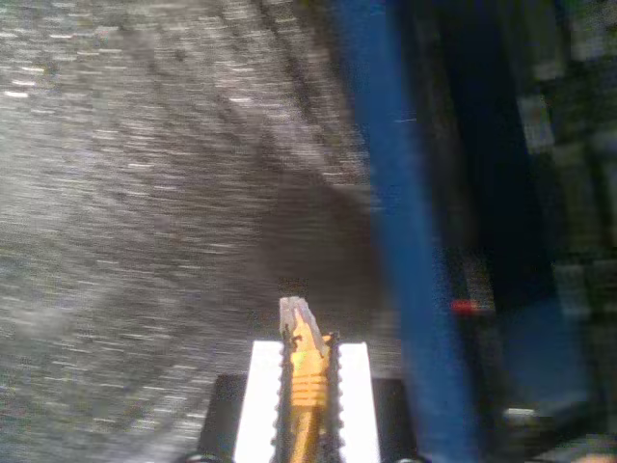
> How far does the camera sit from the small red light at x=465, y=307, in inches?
About 17.9 in
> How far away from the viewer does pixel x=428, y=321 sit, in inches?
About 17.3 in
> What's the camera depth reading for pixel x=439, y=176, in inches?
About 18.2 in
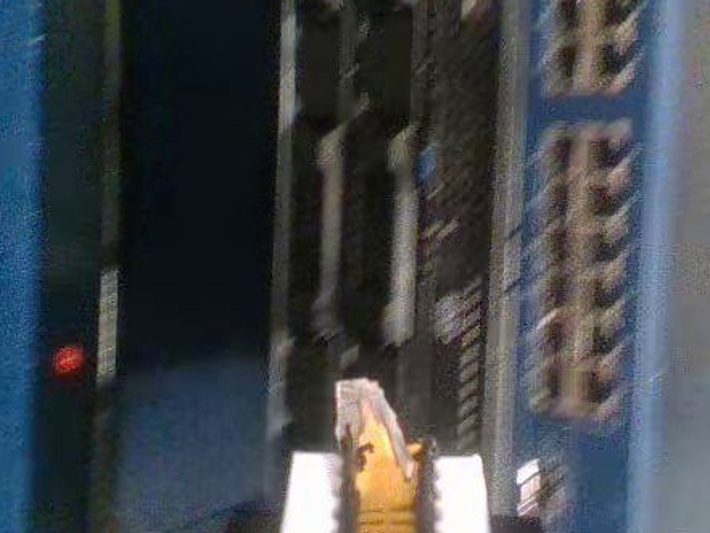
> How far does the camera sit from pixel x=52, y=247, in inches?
About 15.2 in
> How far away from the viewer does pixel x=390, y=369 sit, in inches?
About 12.8 in
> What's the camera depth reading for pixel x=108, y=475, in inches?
About 16.6 in
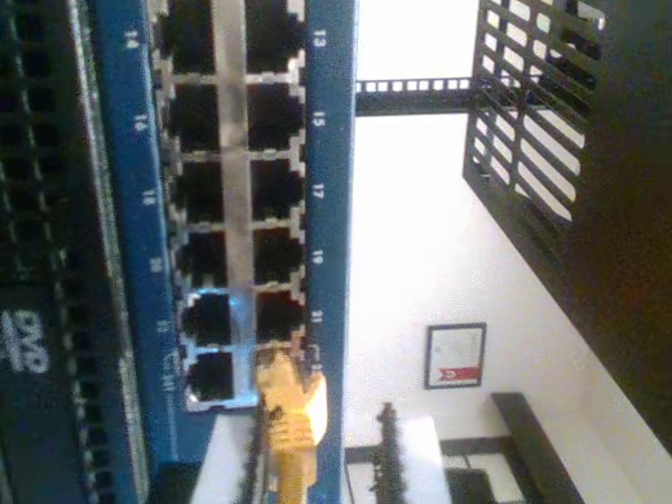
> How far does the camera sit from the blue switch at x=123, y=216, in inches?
About 5.7 in
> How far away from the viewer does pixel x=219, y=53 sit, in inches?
About 5.2 in
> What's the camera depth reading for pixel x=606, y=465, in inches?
About 164.7 in
